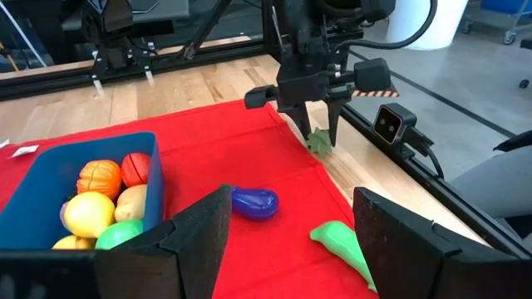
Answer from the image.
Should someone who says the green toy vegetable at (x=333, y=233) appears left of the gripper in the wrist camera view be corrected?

Yes

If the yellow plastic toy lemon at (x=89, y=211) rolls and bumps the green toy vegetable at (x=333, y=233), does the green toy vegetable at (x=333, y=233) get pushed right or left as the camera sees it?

Right

